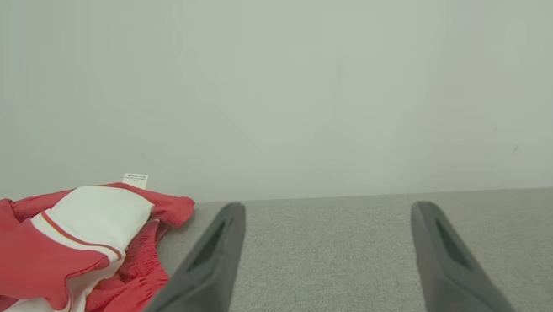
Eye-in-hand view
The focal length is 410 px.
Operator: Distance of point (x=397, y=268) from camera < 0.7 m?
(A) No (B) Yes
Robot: B
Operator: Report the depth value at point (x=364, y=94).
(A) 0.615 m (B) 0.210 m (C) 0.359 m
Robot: A
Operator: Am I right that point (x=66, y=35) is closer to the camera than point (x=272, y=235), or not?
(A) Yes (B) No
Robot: B
